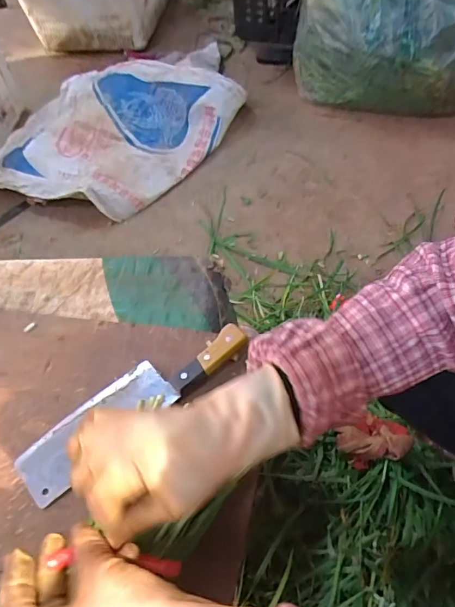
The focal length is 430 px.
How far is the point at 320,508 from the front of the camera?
52.8 centimetres

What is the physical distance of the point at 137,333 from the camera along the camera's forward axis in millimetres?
543

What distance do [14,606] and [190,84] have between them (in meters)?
1.354

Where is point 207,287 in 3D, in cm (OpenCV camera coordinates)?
(-1.9, -1.4, 59.0)

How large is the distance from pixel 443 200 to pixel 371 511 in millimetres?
953

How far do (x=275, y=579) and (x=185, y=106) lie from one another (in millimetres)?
1270

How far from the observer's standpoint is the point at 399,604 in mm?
418

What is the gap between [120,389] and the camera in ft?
1.629

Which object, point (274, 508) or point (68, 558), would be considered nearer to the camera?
point (68, 558)

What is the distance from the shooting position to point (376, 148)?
1270 mm

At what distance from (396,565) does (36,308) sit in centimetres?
55.9

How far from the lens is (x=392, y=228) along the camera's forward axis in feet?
3.621

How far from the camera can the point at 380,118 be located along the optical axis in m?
1.338

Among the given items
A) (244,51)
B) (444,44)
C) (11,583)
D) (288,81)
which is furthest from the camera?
(244,51)

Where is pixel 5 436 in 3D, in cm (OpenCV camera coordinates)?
(-23.3, 15.1, 49.6)

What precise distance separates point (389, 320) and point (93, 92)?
1337mm

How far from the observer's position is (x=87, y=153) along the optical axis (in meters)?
1.325

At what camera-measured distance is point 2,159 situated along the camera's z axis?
135.3 centimetres

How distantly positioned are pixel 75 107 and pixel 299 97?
2.160 feet

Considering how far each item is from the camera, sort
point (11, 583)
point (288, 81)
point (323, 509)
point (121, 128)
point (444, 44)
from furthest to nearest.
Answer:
1. point (288, 81)
2. point (121, 128)
3. point (444, 44)
4. point (323, 509)
5. point (11, 583)

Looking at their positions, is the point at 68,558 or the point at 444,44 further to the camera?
the point at 444,44

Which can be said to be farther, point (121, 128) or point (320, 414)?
point (121, 128)

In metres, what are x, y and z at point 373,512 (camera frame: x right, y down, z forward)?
(0.198, 0.284, 0.516)
